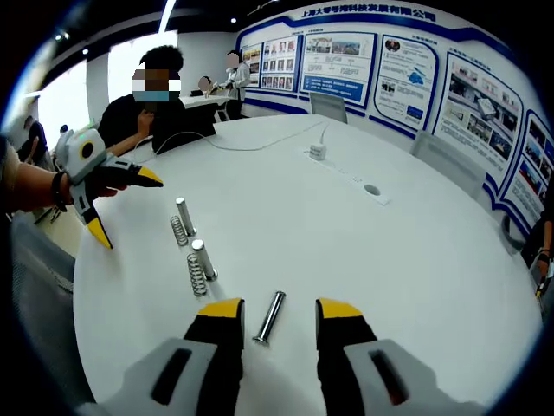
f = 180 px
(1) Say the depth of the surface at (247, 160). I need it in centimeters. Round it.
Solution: Approximately 42 centimeters.
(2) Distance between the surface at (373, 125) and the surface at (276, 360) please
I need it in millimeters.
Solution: It comes to 2237 millimeters.
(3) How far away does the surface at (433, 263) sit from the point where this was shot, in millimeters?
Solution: It's 218 millimeters away.
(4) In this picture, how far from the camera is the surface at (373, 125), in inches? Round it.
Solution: The surface at (373, 125) sits about 68 inches away.
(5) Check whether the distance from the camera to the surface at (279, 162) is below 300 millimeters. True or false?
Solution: false
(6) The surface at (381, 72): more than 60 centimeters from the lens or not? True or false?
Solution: true
